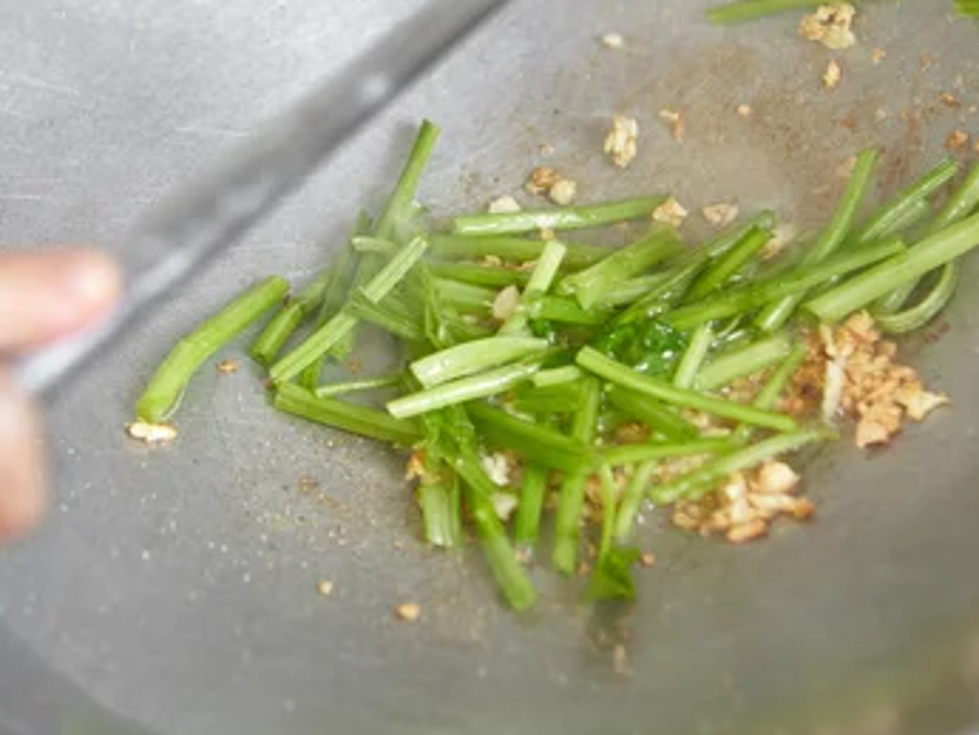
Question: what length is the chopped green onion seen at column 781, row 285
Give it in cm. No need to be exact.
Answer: About 5 centimeters

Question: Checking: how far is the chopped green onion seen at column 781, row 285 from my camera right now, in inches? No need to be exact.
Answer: About 22 inches

